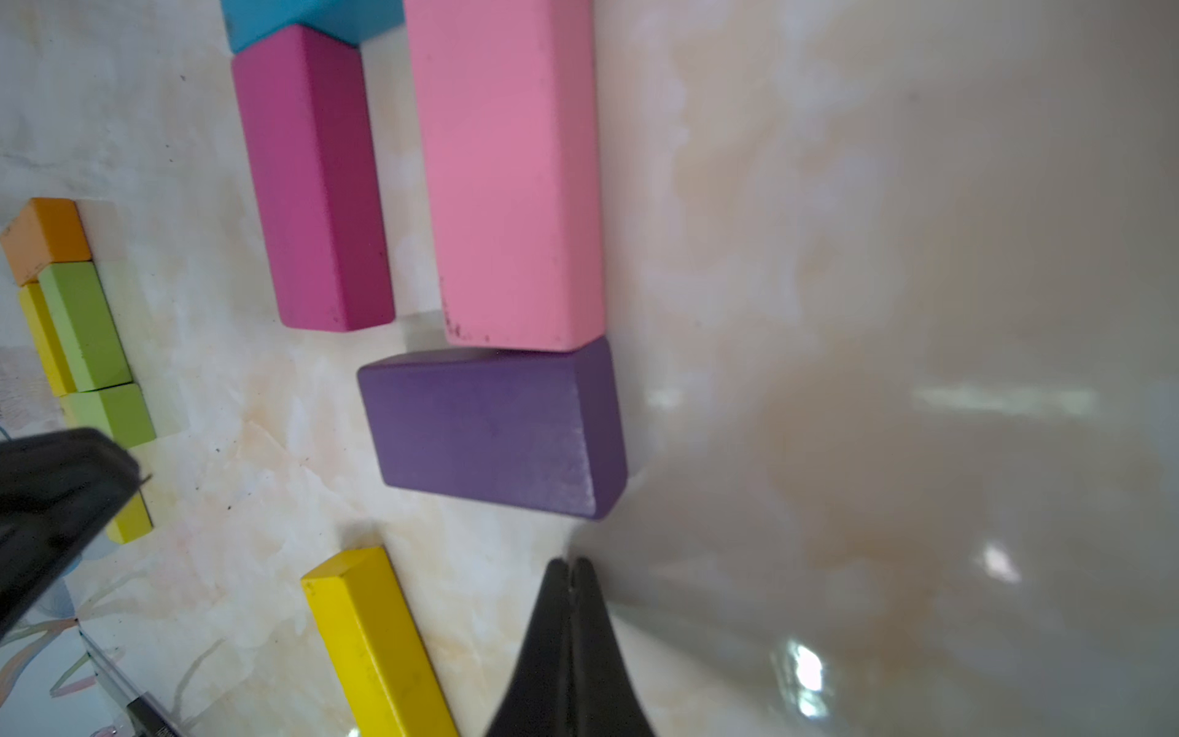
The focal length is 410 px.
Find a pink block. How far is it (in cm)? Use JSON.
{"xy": [296, 75], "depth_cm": 8.6}
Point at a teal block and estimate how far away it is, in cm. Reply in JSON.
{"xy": [252, 29], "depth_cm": 9.0}
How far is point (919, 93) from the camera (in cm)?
5.3
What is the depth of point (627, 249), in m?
0.075
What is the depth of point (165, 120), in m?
0.147
